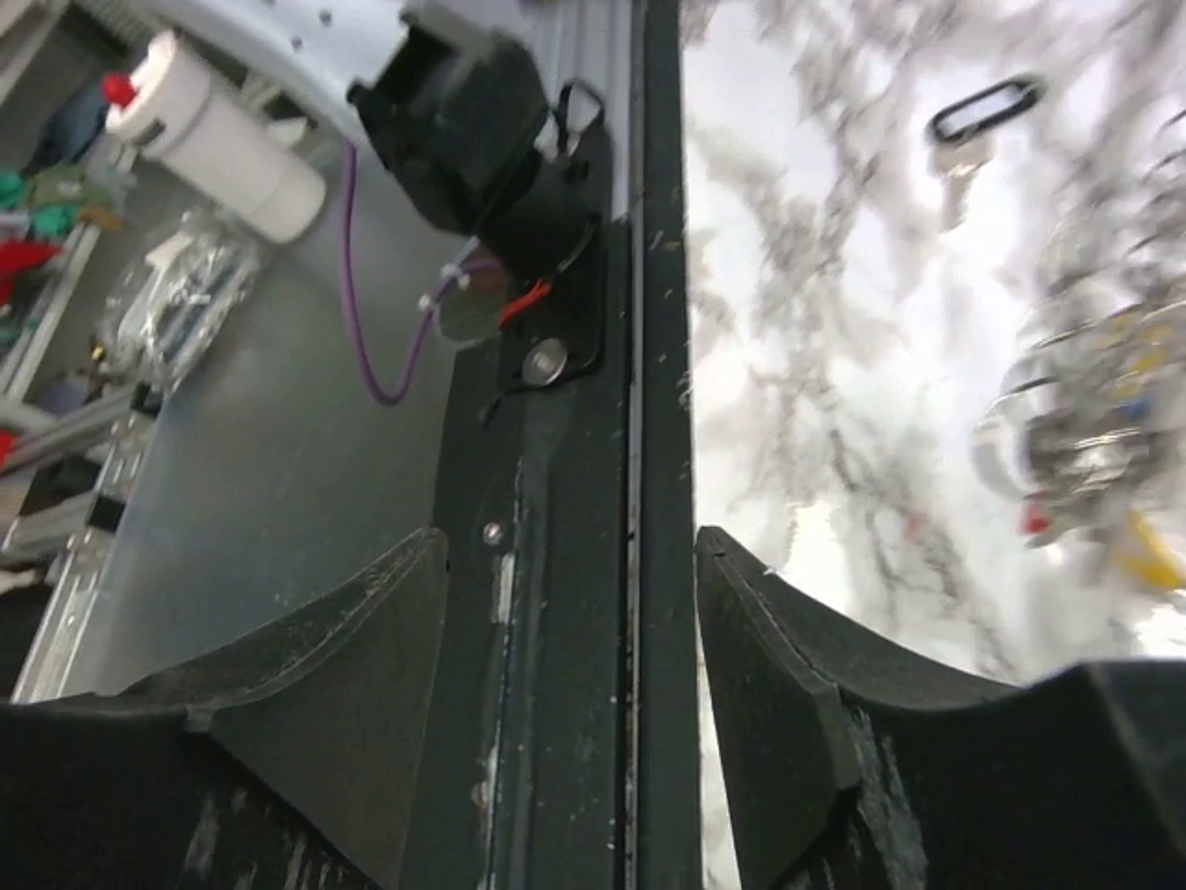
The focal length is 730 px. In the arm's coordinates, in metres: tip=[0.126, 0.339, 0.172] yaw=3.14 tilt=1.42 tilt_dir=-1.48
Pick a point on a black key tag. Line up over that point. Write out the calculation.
Black key tag: at (973, 115)
Going straight down, the gripper lands at: (808, 690)
Offset right in the image ~ 0.120 m
Offset up in the image ~ 0.245 m
Image right, in the arm's axes = (cos(yaw), sin(yaw)) = (cos(3.14), sin(3.14)) = (-1.000, 0.002)
Image up, in the arm's axes = (-sin(yaw), cos(yaw)) = (-0.002, -1.000)
Move = offset right * image right + offset up * image up = 0.120 * (-1.000, 0.002) + 0.245 * (-0.002, -1.000) = (-0.120, -0.245) m
Goal = tip + move = (0.126, 0.339) + (-0.120, -0.245) = (0.006, 0.094) m
Distance to move = sqrt((-0.120)**2 + (-0.245)**2) = 0.273 m
Lined up already (within 0.02 m)? 0.273 >= 0.02, so no
